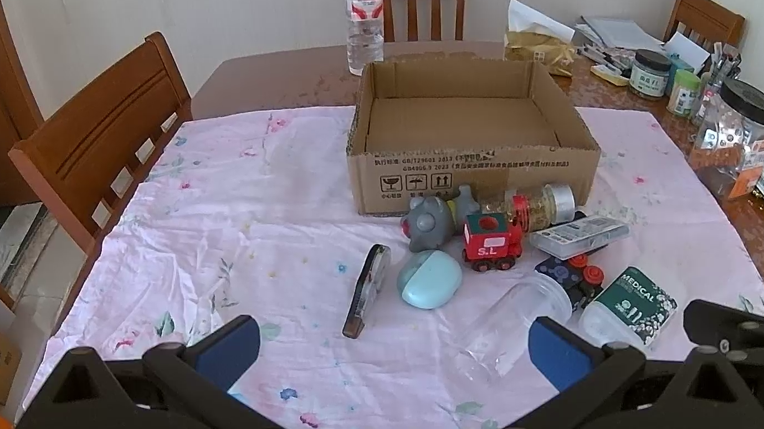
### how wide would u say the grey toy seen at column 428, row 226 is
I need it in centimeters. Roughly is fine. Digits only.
5

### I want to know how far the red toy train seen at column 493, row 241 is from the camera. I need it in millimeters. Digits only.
344

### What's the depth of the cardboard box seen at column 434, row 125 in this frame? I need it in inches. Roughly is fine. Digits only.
21

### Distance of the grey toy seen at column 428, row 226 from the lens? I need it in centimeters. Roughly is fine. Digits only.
37

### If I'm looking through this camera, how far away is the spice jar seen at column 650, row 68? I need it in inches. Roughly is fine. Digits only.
23

